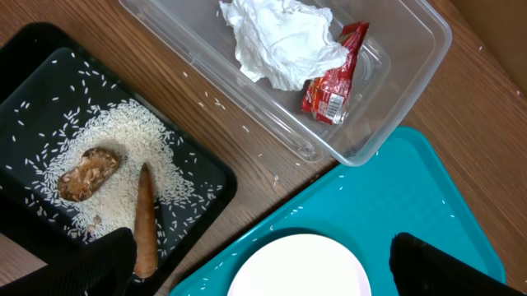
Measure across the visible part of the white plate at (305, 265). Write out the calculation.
True size ≈ 15.3 cm
Edge pixels: (243, 265), (361, 265)
Size in pixels = 361 − 243 = 118 px
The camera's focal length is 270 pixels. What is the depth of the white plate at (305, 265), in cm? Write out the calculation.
Distance = focal length × true size / size in pixels = 270 × 15.3 / 118 = 35.0 cm
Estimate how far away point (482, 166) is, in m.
0.404
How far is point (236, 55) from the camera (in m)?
0.323
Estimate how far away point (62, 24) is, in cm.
30.0
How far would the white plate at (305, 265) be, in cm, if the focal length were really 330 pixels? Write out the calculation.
Distance = focal length × true size / size in pixels = 330 × 15.3 / 118 = 42.8 cm
